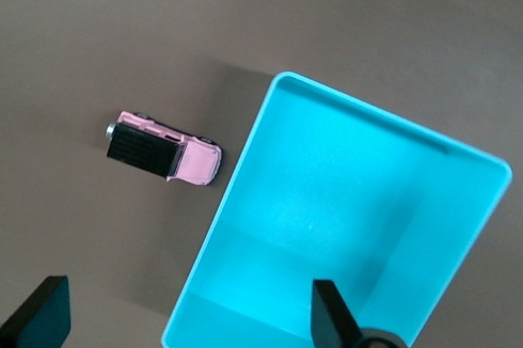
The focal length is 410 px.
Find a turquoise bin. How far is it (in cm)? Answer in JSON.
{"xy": [348, 193], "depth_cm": 49.6}
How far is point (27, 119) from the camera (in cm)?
50.3
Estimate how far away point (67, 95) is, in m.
0.495
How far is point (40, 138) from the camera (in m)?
0.506
